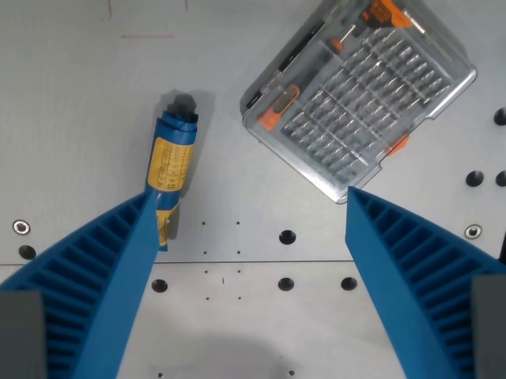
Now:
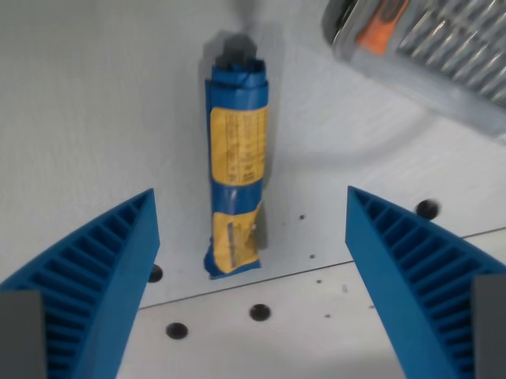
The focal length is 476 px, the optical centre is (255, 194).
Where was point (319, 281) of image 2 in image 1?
[206, 271]
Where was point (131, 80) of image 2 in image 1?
[107, 104]
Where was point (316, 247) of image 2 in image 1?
[209, 246]
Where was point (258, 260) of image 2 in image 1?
[166, 246]
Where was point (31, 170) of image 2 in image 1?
[19, 147]
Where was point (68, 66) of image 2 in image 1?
[66, 85]
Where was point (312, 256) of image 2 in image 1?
[205, 252]
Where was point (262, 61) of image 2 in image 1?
[197, 115]
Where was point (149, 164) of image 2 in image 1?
[105, 162]
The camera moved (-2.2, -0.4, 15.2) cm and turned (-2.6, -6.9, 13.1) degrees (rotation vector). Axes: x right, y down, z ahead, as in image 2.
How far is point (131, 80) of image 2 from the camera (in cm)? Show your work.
Match in image 1: (107, 104)
Lens distortion: small
Without the rotation = (107, 104) rotated by (2.6, 6.9, -13.1) degrees = (148, 114)
Disparity in y = 114 - 80 = 34 px
Pixels from centre = 114 - 194 = -80 px
Depth = (focal length · move down - pixels from centre · move ahead) / disparity = (476 · (-0.4) - (-80) · 15.2) / 34 = (-190.4 - (-1216)) / 34 = 1025.6 / 34 = 30.2 cm
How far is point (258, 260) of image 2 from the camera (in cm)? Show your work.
Match in image 1: (166, 246)
Lens distortion: small
Without the rotation = (166, 246) rotated by (2.6, 6.9, -13.1) degrees = (235, 236)
Disparity in y = 236 - 260 = -24 px
Pixels from centre = 236 - 194 = 42 px
Depth = (focal length · move down - pixels from centre · move ahead) / disparity = (476 · (-0.4) - 42 · 15.2) / (-24) = (-190.4 - 638.4) / (-24) = -828.8 / (-24) = 34.5 cm
